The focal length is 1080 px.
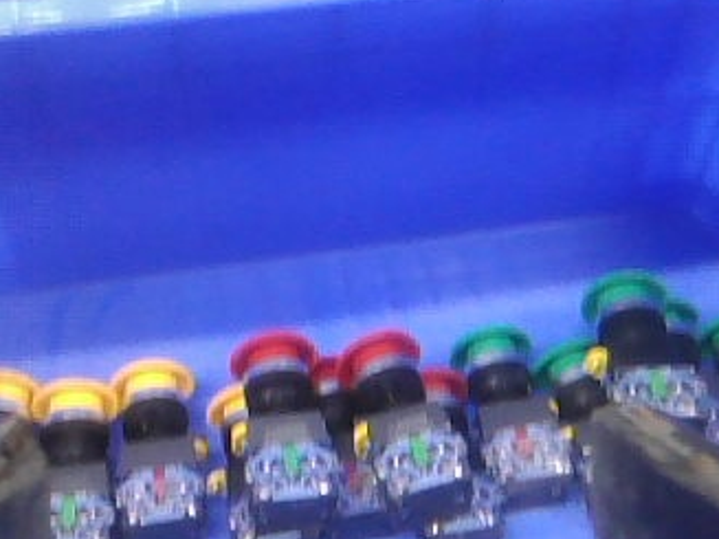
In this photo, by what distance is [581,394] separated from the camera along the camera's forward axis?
1.557 feet

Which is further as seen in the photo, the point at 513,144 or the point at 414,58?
the point at 513,144

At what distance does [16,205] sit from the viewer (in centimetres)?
50.0

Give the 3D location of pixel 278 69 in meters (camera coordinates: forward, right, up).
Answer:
(0.473, -0.036, 0.089)

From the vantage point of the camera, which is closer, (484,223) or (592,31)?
(592,31)

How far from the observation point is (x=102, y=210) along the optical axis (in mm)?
512

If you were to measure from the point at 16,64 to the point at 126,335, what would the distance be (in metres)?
0.145

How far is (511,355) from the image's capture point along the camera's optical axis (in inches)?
19.25

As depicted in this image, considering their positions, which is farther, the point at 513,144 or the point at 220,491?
the point at 513,144

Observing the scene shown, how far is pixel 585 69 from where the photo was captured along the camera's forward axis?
50.7cm

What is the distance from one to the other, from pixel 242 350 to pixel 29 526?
1.151ft

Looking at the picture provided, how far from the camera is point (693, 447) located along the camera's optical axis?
101 millimetres

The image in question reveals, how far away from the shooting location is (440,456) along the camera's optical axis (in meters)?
0.424

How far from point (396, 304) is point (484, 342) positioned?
0.214 ft

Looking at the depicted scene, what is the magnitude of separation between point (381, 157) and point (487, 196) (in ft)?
0.217

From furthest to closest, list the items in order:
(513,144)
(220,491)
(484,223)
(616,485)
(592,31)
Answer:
(484,223) > (513,144) > (592,31) > (220,491) > (616,485)

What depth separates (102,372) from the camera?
510mm

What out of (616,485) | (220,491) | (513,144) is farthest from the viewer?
(513,144)

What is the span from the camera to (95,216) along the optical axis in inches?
20.22

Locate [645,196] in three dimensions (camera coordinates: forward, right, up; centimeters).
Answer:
(57.7, 15.1, 3.9)

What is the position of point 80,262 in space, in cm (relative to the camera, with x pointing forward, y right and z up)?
(53.3, -13.9, 0.3)

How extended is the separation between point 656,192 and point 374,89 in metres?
0.177

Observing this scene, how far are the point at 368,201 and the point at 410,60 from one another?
3.33 inches
